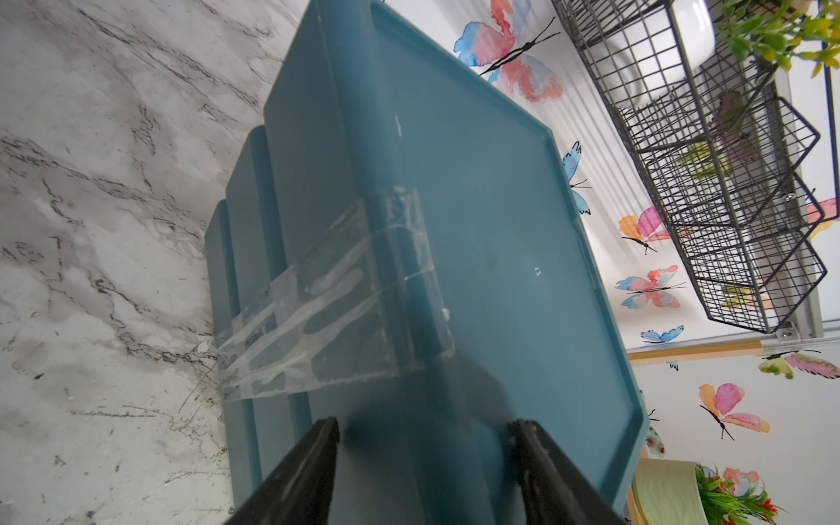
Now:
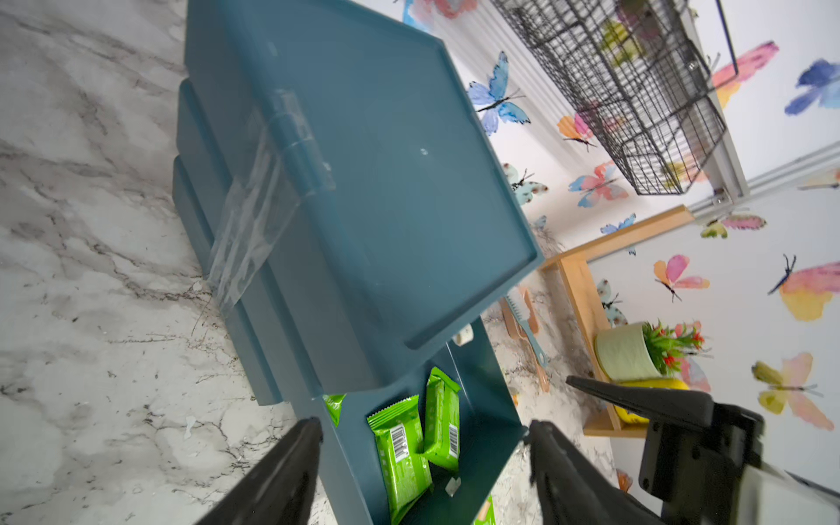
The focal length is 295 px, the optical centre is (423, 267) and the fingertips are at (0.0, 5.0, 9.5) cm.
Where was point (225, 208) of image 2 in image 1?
[266, 290]
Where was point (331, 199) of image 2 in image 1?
[449, 374]
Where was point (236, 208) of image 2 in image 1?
[282, 301]
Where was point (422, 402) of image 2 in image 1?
out of view
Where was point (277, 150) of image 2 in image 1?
[378, 276]
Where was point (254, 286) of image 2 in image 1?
[274, 397]
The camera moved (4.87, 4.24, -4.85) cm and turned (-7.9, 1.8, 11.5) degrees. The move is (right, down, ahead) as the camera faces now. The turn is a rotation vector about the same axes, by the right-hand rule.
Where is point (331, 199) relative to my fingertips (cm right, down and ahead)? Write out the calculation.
Same point in image 1: (449, 374)
Lens distortion: small
Corrected for the turn = (449, 374) rotated by (7.9, -1.8, -11.5) degrees = (455, 324)
Parallax in y = 324 - 199 = 125 px
Pixels from centre = 324 - 267 = 57 px
Depth = (focal length * move down - pixels from centre * move ahead) / parallax = (295 * 4.24 - 57 * (-4.85)) / 125 = (1250.8 - (-276.45)) / 125 = 1527.25 / 125 = 12.2 cm
Right of the camera = (x - centre x) * depth / focal length = (331 - 423) * 12.2 / 295 = -3.8 cm
Down from the camera = (y - centre y) * depth / focal length = (199 - 267) * 12.2 / 295 = -2.8 cm
Offset = (right, down, depth) - fingertips = (-3.8, -2.8, 12.2) - (0.0, 5.0, 9.5) = (-3.8, -7.8, 2.7) cm
Between the fingers? no
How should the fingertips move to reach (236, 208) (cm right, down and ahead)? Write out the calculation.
Same point in image 1: (282, 301)
Lens distortion: small
Corrected for the turn = (282, 301) rotated by (7.9, -1.8, -11.5) degrees = (278, 289)
Parallax in y = 289 - 208 = 81 px
Pixels from centre = 289 - 267 = 22 px
Depth = (focal length * move down - pixels from centre * move ahead) / parallax = (295 * 4.24 - 22 * (-4.85)) / 81 = (1250.8 - (-106.7)) / 81 = 1357.5 / 81 = 16.8 cm
Right of the camera ≈ -10.7 cm
Down from the camera ≈ -3.2 cm
Offset = (right, down, depth) - fingertips = (-10.7, -3.2, 16.8) - (0.0, 5.0, 9.5) = (-10.7, -8.2, 7.3) cm
Between the fingers? no
